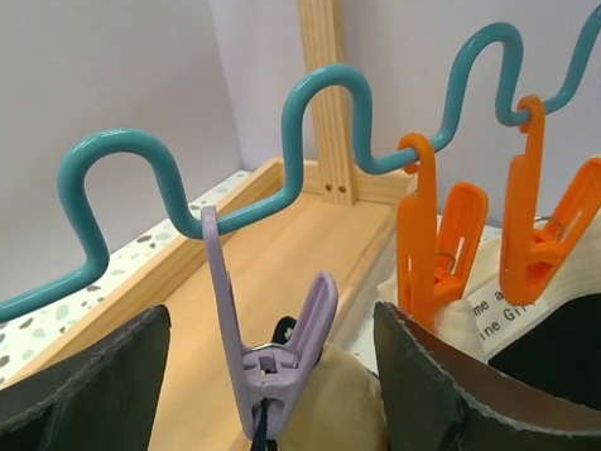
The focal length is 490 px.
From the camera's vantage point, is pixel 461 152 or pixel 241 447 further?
pixel 461 152

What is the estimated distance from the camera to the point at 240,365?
128 mm

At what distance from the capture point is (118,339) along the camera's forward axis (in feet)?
0.37

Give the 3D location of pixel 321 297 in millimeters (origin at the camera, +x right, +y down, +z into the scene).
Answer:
(5, 19, 127)

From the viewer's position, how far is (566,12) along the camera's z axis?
0.46m

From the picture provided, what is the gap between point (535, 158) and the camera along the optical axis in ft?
0.46

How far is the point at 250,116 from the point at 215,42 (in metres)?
0.12

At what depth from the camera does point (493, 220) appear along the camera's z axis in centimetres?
61.5

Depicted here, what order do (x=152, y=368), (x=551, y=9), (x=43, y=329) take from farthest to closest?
(x=43, y=329)
(x=551, y=9)
(x=152, y=368)

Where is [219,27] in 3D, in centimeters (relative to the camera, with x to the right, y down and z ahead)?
(-12.1, -29.3, 73.0)

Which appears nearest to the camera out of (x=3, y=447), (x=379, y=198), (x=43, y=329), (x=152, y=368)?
(x=3, y=447)

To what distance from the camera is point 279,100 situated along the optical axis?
733 mm

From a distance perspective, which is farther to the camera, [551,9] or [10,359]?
[10,359]

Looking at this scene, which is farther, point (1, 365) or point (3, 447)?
point (1, 365)

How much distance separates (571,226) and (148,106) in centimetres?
61.6

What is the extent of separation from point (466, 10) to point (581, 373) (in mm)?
397

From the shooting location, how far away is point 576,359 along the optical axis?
0.24 meters

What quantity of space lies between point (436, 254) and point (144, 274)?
445 millimetres

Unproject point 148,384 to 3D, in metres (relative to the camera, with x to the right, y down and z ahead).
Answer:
(-0.039, 0.041, 0.125)

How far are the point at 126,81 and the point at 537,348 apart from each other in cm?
58.0

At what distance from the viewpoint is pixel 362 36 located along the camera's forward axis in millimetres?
591

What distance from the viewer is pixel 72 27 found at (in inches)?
22.36

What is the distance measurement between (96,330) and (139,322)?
40.1 centimetres
